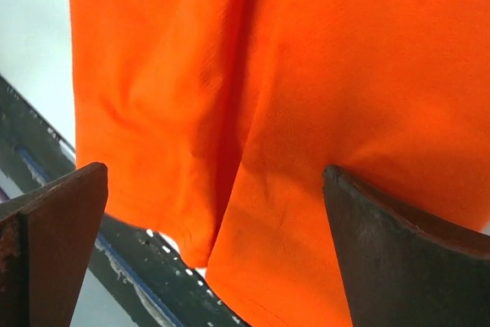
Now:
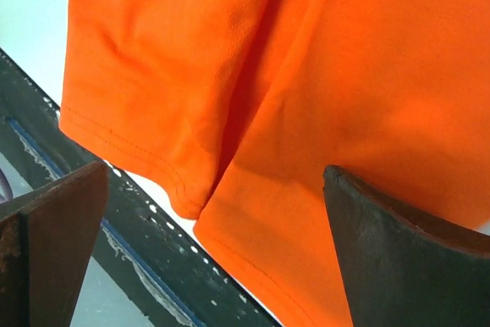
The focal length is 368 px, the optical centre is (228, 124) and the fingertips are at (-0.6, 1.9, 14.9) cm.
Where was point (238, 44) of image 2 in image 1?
[211, 99]
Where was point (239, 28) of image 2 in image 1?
[210, 85]
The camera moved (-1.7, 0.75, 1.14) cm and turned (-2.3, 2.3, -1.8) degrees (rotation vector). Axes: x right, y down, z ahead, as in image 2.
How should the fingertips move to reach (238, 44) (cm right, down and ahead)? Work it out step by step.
Match in image 1: (211, 99)
Lens distortion: small
With the camera's turn undone = (211, 99) rotated by (2.3, -2.3, 1.8) degrees = (197, 83)
Parallax in x = 197 - 238 = -41 px
Pixels from centre = 197 - 228 = -31 px
Depth = (focal length * move right - pixels from centre * move ahead) / parallax = (368 * (-1.7) - (-31) * 1.14) / (-41) = (-625.6 - (-35.34)) / (-41) = -590.26 / (-41) = 14.4 cm
Right of the camera = (x - centre x) * depth / focal length = (238 - 228) * 14.4 / 368 = 0.4 cm
Down from the camera = (y - centre y) * depth / focal length = (44 - 124) * 14.4 / 368 = -3.1 cm
Offset = (right, down, depth) - fingertips = (0.4, -3.1, 14.4) - (-0.6, 1.9, 14.9) = (1.0, -5.0, -0.5) cm
Would closing now pinch that exact spot? no
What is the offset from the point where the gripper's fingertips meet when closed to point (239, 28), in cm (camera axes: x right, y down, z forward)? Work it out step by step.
Match in image 1: (210, 85)
Lens distortion: small
With the camera's turn undone = (210, 85) rotated by (2.3, -2.3, 1.8) degrees = (197, 69)
Parallax in x = 197 - 239 = -42 px
Pixels from centre = 197 - 228 = -31 px
Depth = (focal length * move right - pixels from centre * move ahead) / parallax = (368 * (-1.7) - (-31) * 1.14) / (-42) = (-625.6 - (-35.34)) / (-42) = -590.26 / (-42) = 14.1 cm
Right of the camera = (x - centre x) * depth / focal length = (239 - 228) * 14.1 / 368 = 0.4 cm
Down from the camera = (y - centre y) * depth / focal length = (28 - 124) * 14.1 / 368 = -3.7 cm
Offset = (right, down, depth) - fingertips = (0.4, -3.7, 14.1) - (-0.6, 1.9, 14.9) = (1.0, -5.6, -0.8) cm
Would closing now pinch that exact spot? no
